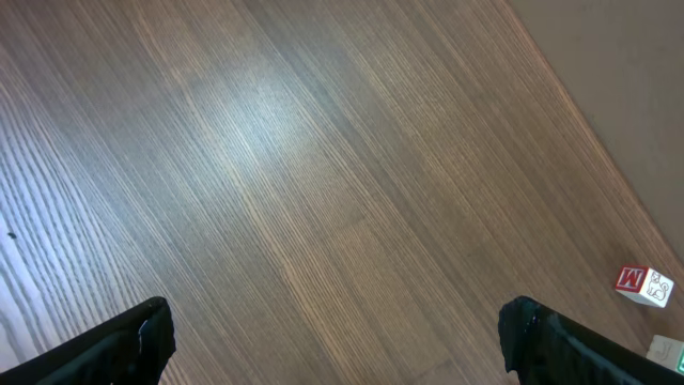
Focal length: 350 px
<question>Which side of the fingers is the cube at pixel x=642, y=283 on, and how far over?</question>
<answer>0.306 m right</answer>
<question>Given the gripper's current pointing direction, how far ahead of the fingertips is the cube at pixel x=642, y=283?</question>
<answer>0.203 m</answer>
